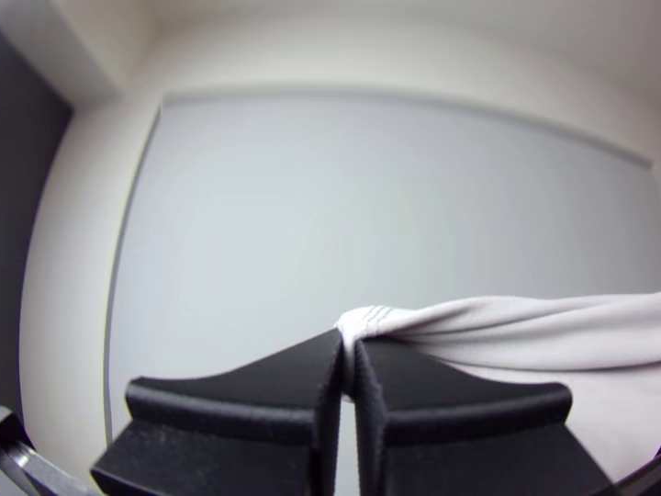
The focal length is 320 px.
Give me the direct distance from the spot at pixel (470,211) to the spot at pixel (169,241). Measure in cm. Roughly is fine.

~77 cm

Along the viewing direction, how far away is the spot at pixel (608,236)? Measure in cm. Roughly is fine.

~69 cm

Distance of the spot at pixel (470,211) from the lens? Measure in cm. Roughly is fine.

~74 cm

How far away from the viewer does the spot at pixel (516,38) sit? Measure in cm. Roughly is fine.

~97 cm

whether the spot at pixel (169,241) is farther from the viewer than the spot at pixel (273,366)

yes

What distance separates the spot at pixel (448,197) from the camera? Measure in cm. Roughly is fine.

~75 cm

